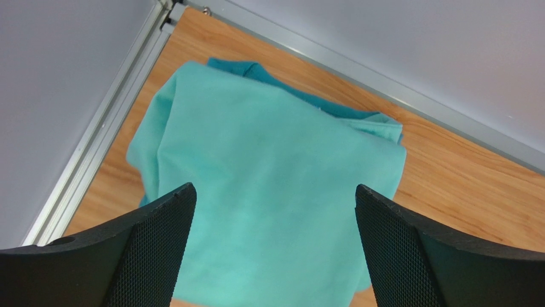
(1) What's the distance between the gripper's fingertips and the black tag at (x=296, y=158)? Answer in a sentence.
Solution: I don't see the black tag anywhere in the frame.
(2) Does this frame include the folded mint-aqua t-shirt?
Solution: Yes.
